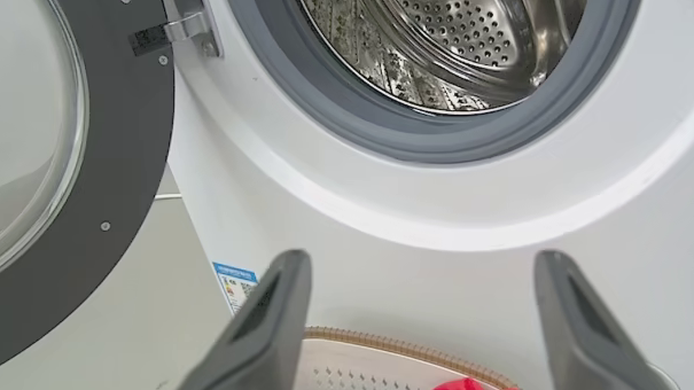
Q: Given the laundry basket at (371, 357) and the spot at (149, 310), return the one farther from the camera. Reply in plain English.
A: Looks like the spot at (149, 310).
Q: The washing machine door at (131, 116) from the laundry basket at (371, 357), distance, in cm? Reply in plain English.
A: Around 31.7 cm.
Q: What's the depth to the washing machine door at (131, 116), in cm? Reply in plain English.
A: 52.8 cm.
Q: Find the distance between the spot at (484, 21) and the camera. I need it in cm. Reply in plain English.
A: Looks like 79.6 cm.
